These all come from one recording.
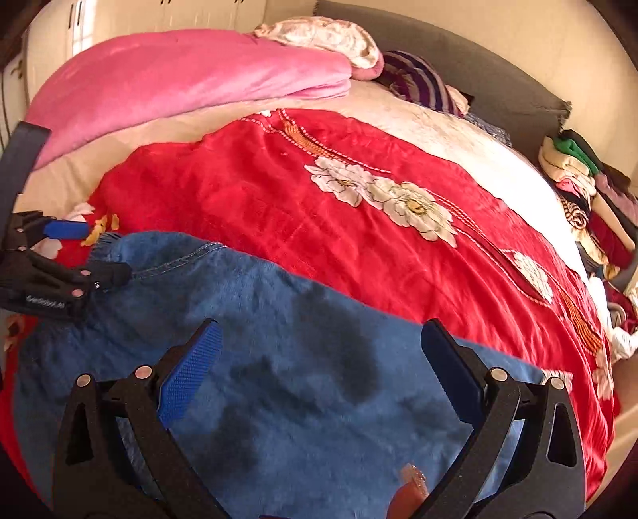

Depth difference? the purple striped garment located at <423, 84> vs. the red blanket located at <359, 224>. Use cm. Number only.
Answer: 72.0
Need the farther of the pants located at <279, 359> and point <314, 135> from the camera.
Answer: point <314, 135>
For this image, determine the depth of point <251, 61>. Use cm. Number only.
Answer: 44.2
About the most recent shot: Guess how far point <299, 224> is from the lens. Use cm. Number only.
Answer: 21.3
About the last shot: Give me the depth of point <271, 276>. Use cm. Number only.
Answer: 16.3
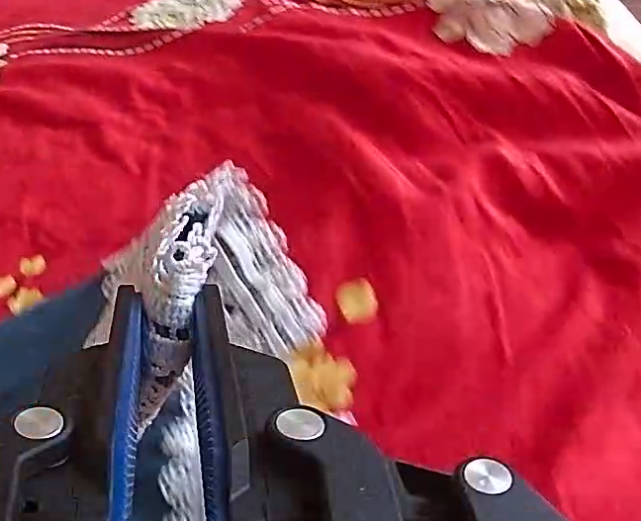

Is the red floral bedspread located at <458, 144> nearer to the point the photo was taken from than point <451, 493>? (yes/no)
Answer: No
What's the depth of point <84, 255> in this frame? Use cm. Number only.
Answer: 31.2
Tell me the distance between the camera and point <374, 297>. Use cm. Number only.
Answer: 26.8
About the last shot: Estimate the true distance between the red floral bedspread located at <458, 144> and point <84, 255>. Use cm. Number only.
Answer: 21.1
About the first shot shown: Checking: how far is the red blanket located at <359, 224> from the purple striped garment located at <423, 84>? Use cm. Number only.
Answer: 122.1
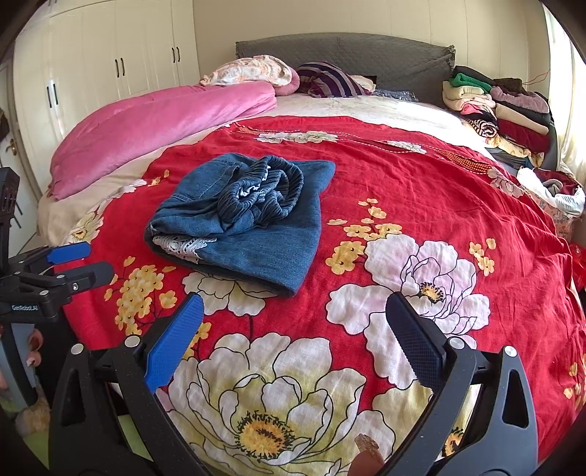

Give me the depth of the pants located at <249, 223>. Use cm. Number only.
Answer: 23.0
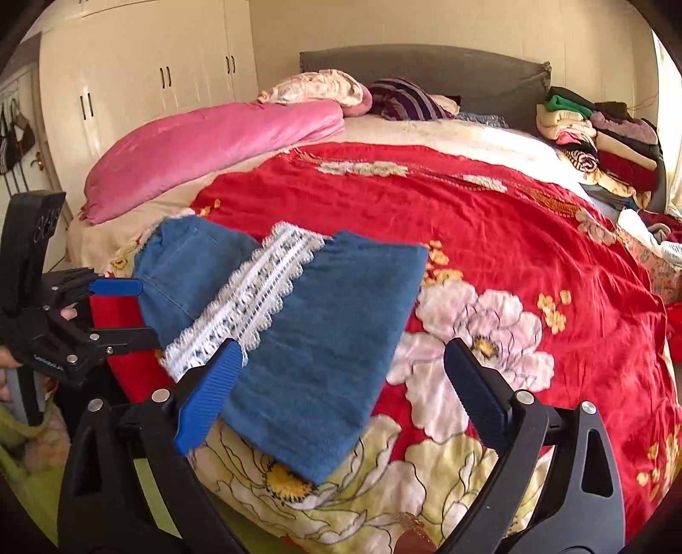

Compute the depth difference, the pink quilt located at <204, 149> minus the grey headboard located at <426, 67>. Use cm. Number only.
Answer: -80.9
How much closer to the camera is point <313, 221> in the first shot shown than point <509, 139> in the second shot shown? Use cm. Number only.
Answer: 9.5
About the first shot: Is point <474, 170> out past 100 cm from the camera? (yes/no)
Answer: No
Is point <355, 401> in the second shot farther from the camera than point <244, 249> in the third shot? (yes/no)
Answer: Yes
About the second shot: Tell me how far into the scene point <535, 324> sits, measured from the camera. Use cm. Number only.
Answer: 26.0
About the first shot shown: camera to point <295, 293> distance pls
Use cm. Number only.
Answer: 16.1
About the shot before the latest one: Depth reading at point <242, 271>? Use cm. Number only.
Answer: 19.0
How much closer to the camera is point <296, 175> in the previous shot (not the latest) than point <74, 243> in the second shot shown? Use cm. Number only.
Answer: 5.3
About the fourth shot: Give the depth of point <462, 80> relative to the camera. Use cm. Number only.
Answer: 140.8
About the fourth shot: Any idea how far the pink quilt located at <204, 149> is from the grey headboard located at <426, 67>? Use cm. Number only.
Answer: 180.3
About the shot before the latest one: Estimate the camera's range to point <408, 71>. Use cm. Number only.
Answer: 136.0
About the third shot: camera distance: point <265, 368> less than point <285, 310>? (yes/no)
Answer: Yes
